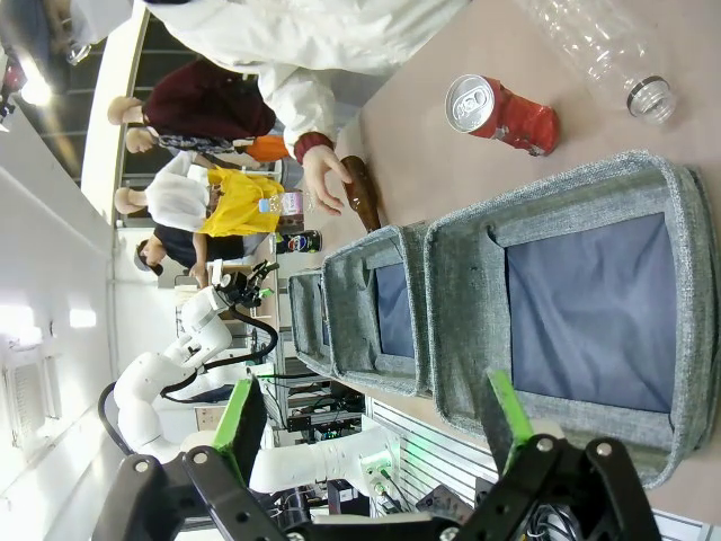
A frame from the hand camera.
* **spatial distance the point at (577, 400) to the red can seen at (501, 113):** 27.2 centimetres
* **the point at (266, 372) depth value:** 237.6 centimetres
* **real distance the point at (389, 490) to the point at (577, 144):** 93.9 centimetres
